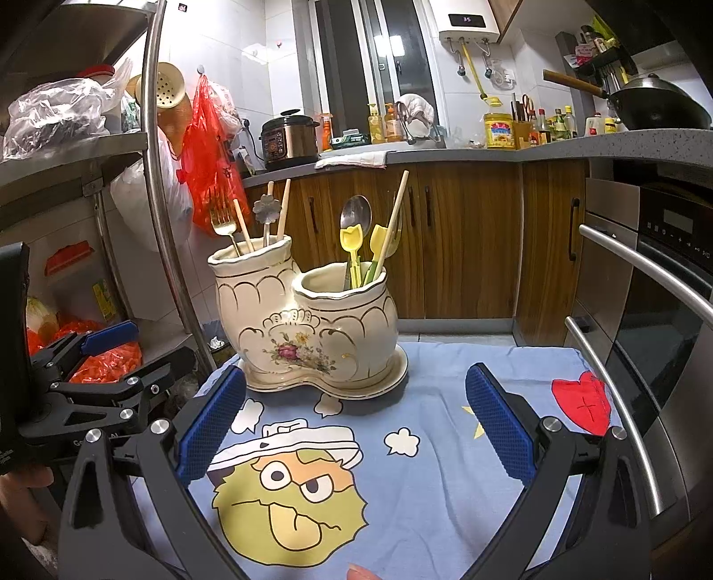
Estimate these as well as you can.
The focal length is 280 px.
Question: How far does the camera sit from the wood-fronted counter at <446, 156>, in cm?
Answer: Around 85.5cm.

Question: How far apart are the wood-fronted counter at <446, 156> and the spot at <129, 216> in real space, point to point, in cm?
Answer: Around 101.1cm.

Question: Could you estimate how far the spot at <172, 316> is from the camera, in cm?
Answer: Around 79.3cm.

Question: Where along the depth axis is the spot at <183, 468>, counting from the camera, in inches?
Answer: Around 2.1in.

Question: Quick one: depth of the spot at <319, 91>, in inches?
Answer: Around 57.0in.

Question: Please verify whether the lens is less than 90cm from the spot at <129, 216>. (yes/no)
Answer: Yes.

